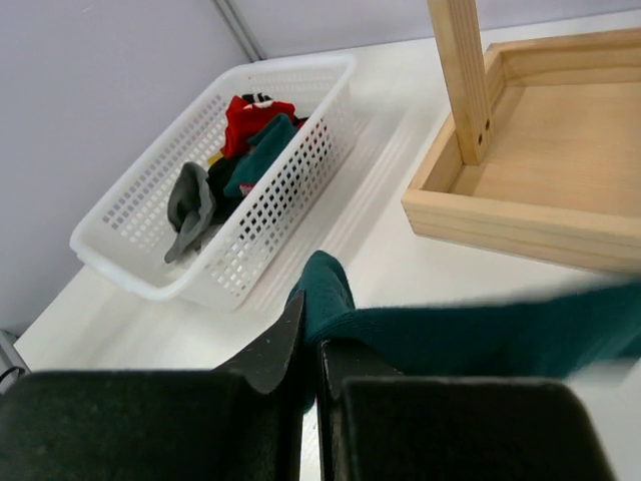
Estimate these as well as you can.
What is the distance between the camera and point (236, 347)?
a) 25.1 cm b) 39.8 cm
b)
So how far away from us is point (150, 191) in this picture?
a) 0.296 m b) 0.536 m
b)
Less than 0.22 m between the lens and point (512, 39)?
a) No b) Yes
a)
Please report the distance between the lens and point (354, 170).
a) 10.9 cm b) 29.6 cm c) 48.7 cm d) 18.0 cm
c)
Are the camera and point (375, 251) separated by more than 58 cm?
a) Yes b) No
b)
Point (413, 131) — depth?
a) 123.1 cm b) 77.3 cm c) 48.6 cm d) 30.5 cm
c)
